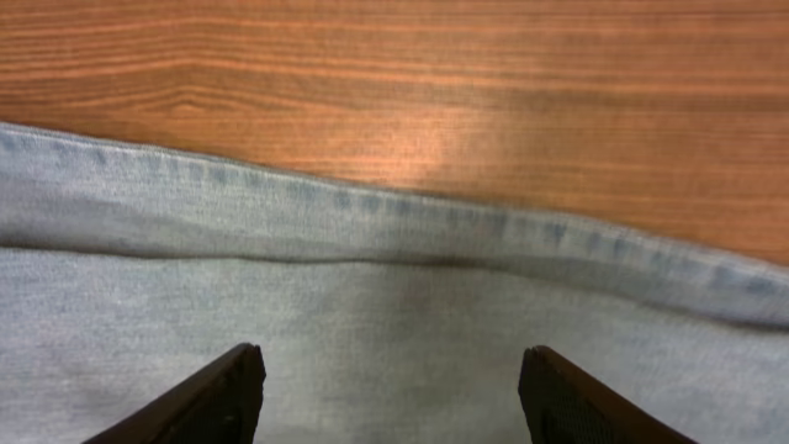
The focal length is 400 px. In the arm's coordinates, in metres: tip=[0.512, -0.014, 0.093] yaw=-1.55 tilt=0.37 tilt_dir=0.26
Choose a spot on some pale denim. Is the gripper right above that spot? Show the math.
Pale denim: pixel (179, 253)
Going straight down, the gripper lands at: (410, 279)
Gap right in the picture ≈ -0.121 m
Gap up in the picture ≈ 0.009 m
Picture right, in the arm's axes = (cos(yaw), sin(yaw)) = (cos(-1.55), sin(-1.55)) = (0.021, -1.000)
Picture up, in the arm's axes = (-sin(yaw), cos(yaw)) = (1.000, 0.021)
Move = gap right · picture right + gap up · picture up = -0.121 · (0.021, -1.000) + 0.009 · (1.000, 0.021) = (0.006, 0.121) m
Goal = tip + move = (0.512, -0.014) + (0.006, 0.121) = (0.518, 0.107) m
Length of the move = √(0.006² + 0.121²) = 0.121 m
Lined up (within 0.02 m)? 0.121 ≥ 0.02, so no
